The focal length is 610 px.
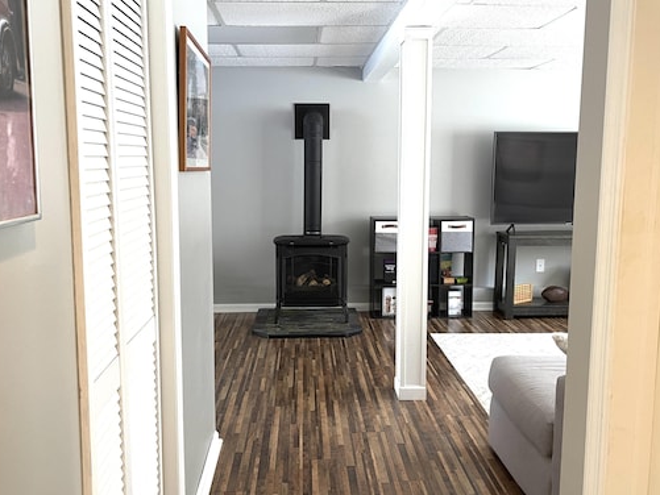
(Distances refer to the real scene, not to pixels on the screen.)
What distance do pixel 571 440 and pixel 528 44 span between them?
400cm

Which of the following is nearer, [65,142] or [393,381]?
[65,142]

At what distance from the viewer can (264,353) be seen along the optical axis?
490cm

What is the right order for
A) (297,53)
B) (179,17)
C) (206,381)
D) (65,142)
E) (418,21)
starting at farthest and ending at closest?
(297,53) → (418,21) → (206,381) → (179,17) → (65,142)

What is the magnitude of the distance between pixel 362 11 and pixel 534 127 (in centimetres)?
315

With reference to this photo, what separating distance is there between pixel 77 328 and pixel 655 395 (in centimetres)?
115

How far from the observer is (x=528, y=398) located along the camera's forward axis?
108 inches

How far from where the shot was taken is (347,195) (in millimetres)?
6203

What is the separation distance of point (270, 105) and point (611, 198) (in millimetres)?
5087

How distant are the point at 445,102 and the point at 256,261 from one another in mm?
2491

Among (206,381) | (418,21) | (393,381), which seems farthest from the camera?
(393,381)

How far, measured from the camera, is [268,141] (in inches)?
239

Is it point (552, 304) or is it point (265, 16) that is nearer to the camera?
point (265, 16)

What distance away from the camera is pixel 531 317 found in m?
6.01

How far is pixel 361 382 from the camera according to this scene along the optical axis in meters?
4.25

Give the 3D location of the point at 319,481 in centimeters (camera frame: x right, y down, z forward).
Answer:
(-5, 110, 291)

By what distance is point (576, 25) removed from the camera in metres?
4.06

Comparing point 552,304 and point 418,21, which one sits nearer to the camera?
point 418,21

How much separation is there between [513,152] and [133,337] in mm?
4969

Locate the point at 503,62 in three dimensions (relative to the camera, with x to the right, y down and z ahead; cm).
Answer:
(160, -170, 564)

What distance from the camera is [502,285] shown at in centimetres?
615

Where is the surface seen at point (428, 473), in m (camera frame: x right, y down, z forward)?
(0.48, 1.10, 2.99)

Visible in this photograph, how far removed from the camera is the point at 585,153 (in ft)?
4.45
